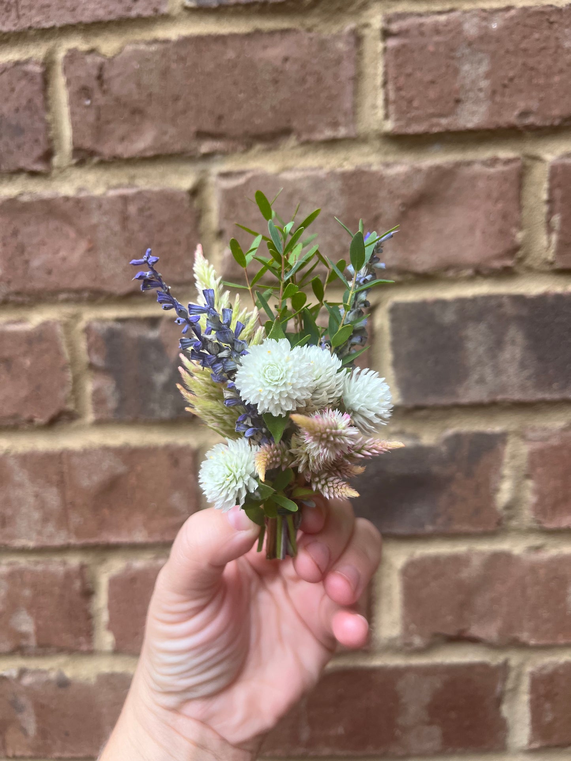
[INFO] the white globe amaranth flower at column 275, row 376 distance from viewpoint: 22.1 centimeters
[INFO] the red brick at column 393, row 198 depth estimate: 33.3 centimeters
[INFO] the surface at column 460, row 180 camera range: 33.2 centimeters
[INFO] dist the surface at column 283, row 43 to the red brick at column 393, row 198: 10.0 centimeters
[INFO] the surface at column 283, row 43 depth estimate: 32.2 centimeters
[INFO] the surface at column 438, row 311 z distance from camera: 34.1 centimeters
